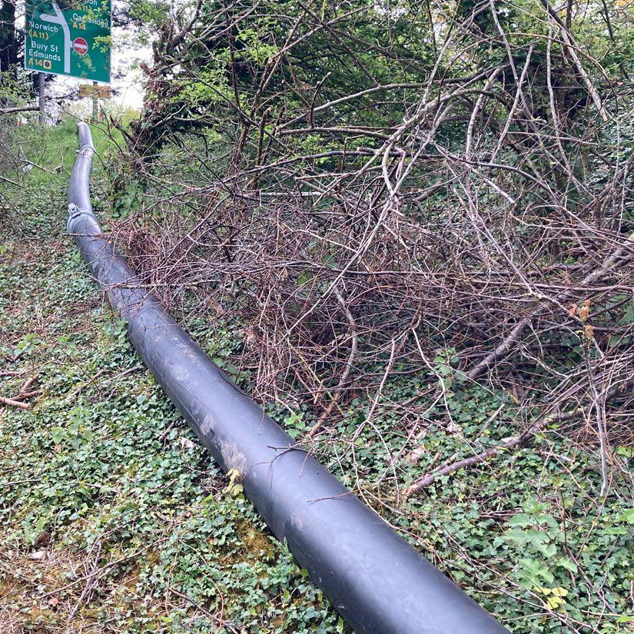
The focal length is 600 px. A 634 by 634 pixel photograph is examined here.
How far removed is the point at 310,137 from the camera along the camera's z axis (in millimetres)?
5142

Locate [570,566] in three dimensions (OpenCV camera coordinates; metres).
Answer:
(0.95, 0.94, 2.25)

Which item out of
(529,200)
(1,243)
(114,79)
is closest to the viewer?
(529,200)

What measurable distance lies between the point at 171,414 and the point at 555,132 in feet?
10.6

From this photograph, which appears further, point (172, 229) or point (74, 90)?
point (74, 90)

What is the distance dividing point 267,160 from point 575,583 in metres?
4.22

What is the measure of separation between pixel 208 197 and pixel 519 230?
7.79 ft

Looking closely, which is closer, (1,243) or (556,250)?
(556,250)

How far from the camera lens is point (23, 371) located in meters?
4.37

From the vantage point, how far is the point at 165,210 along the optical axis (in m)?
5.75

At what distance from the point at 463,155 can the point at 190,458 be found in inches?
103

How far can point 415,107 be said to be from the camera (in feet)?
16.5

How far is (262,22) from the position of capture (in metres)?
5.87

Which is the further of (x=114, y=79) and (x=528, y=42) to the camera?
(x=114, y=79)

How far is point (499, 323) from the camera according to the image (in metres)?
3.43

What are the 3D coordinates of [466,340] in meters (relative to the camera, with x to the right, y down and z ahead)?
(0.92, 0.15, 3.70)

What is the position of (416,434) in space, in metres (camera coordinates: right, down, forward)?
(0.54, 0.64, 3.27)

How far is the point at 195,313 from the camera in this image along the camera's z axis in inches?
182

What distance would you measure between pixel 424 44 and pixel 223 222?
2883mm

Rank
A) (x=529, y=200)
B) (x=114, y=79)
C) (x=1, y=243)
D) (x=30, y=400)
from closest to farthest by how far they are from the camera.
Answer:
(x=30, y=400) → (x=529, y=200) → (x=1, y=243) → (x=114, y=79)

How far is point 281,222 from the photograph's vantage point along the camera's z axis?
13.6 feet

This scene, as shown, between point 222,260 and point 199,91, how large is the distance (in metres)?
2.33

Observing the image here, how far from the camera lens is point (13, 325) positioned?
5.12 m
